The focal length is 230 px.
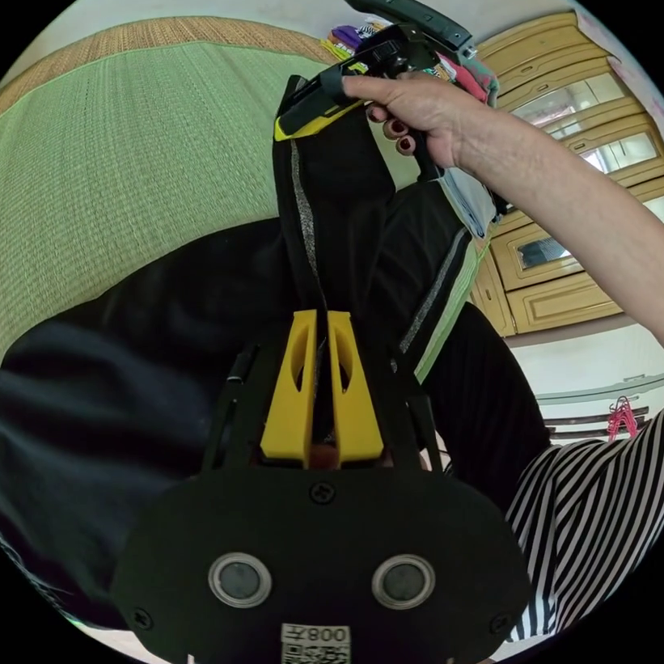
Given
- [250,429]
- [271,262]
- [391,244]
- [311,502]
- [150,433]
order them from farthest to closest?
[391,244], [271,262], [150,433], [250,429], [311,502]

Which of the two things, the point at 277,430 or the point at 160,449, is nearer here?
the point at 277,430

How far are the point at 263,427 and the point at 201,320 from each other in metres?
0.118

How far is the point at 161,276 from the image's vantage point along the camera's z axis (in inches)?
5.38

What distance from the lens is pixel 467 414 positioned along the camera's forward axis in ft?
1.221

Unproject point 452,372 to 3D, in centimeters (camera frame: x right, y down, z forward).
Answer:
(22.5, 7.6, 38.9)

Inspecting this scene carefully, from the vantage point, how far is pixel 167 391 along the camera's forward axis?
130 millimetres

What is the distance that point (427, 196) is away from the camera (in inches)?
17.73

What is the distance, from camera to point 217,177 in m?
0.194

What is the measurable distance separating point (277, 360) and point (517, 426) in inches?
18.22

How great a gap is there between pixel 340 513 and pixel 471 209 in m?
0.833

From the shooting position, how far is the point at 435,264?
38.7 centimetres

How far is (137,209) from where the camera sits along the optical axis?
14.5 cm

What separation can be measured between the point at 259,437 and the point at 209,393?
10.3cm

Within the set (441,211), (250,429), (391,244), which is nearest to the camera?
(250,429)

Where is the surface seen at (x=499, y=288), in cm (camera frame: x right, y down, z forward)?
(127.9, -31.8, 144.6)

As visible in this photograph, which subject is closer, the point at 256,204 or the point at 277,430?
the point at 277,430

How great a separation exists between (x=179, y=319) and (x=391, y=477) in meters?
0.159

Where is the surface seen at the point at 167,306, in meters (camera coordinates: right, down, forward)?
(-0.116, -0.017, 0.134)

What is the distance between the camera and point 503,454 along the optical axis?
30.8cm

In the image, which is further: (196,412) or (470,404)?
(470,404)

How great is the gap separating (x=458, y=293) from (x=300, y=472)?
18.75 inches

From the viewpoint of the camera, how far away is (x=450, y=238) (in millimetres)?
470
